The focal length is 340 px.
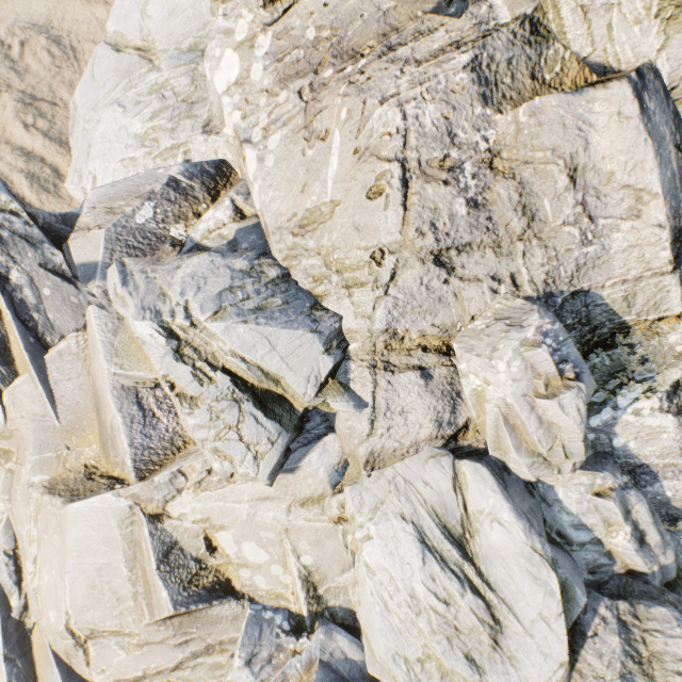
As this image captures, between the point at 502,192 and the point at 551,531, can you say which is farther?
the point at 551,531

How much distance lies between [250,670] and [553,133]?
15435mm

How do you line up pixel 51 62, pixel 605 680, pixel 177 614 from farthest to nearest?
1. pixel 51 62
2. pixel 177 614
3. pixel 605 680

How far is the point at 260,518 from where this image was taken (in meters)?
9.44

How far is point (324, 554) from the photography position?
374 inches

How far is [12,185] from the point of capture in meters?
16.5

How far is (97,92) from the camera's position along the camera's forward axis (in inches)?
581

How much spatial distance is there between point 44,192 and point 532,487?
76.6 ft

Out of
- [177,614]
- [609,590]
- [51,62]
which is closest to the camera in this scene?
[609,590]

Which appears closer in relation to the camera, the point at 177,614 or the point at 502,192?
the point at 502,192

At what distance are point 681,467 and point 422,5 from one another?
41.8ft

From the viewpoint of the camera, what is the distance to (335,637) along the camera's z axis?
9.30 m

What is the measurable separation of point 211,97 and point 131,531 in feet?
40.6

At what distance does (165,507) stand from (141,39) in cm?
1816

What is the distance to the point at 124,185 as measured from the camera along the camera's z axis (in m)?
9.59

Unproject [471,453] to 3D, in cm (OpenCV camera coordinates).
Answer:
(341, 294, 891)

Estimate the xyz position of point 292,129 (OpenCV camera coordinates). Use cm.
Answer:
(-122, -534, 861)

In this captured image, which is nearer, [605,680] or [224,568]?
[605,680]

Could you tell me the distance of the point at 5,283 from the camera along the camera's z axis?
368 inches

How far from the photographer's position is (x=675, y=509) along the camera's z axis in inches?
351

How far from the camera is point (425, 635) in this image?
8000mm

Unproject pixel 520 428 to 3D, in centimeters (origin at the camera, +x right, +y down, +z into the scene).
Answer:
(413, 202, 784)

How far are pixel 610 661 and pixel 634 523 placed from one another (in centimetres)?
297
